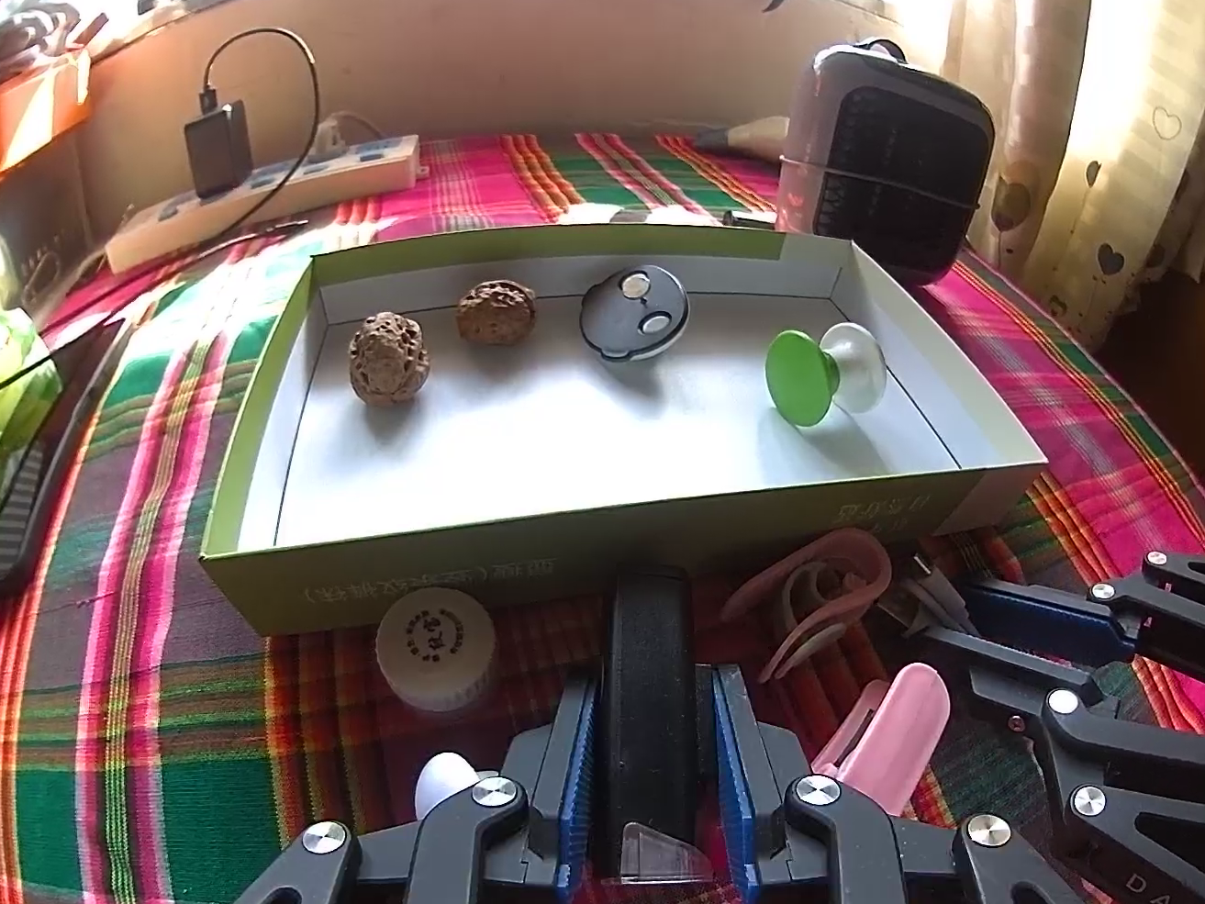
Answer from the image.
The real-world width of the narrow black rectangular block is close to 1.9 cm.
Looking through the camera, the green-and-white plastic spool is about 17.2 cm away.
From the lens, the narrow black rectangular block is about 10.1 cm away.
